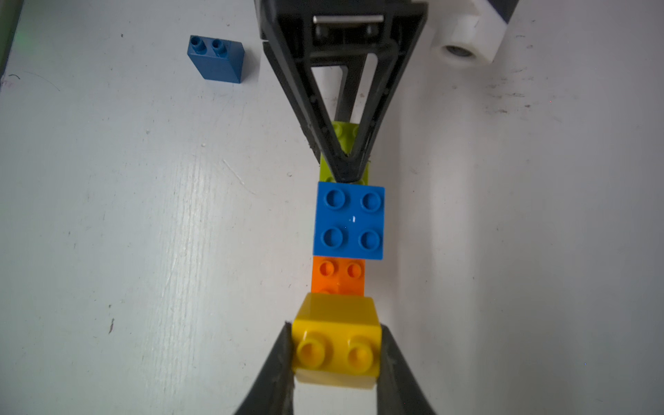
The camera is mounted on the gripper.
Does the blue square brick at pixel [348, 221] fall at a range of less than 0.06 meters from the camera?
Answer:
No.
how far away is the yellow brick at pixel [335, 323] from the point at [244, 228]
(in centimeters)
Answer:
13.7 centimeters.
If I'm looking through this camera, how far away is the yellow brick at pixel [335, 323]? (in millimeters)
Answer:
81 millimeters.
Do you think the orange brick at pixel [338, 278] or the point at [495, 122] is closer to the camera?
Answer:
The orange brick at pixel [338, 278].
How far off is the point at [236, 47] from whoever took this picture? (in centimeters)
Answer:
20.0 centimeters.
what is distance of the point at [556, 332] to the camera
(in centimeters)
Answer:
20.7 centimeters.
